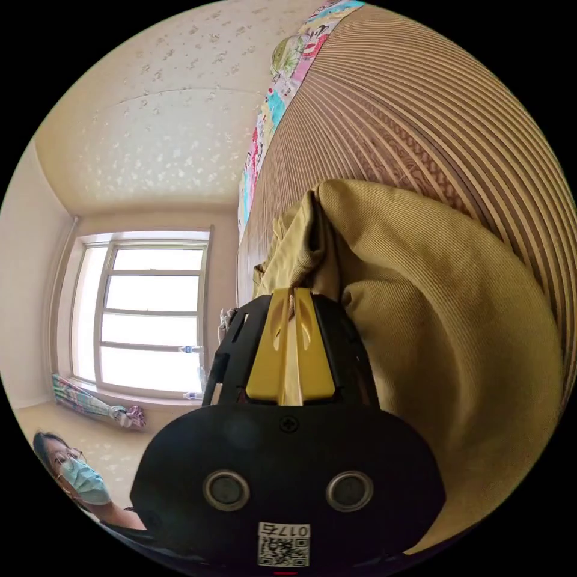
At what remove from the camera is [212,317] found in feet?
4.908

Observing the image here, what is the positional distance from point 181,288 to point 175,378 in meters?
0.975

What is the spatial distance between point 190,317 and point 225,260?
700 mm

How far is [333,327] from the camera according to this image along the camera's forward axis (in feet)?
0.284

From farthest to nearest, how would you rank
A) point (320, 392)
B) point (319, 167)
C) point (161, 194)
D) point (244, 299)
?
point (161, 194) → point (244, 299) → point (319, 167) → point (320, 392)

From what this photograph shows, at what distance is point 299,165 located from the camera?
0.257 meters

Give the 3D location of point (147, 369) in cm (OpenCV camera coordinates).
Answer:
(-152.0, 78.9, 130.8)

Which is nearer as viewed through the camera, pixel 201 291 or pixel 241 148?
pixel 241 148

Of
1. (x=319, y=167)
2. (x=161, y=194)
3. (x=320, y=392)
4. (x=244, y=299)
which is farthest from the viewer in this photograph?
(x=161, y=194)

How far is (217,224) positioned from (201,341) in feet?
4.088

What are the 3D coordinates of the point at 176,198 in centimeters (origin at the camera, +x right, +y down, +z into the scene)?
(-120.4, -103.1, 137.0)

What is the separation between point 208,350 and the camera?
1426 millimetres

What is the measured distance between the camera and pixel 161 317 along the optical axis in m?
1.486

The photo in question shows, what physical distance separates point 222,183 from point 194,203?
17.38 inches

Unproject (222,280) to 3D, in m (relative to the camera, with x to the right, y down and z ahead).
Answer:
(-0.668, -0.151, 1.588)

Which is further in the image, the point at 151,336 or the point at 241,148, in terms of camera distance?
the point at 151,336

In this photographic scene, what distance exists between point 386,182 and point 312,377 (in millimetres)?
150

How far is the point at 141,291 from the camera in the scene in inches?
57.63

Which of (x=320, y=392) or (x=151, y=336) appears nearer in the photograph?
(x=320, y=392)

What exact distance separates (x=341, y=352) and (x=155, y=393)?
2.102 m

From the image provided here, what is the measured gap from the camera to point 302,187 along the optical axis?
0.814 ft

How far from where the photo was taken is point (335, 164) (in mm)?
165

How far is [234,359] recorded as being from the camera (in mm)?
72
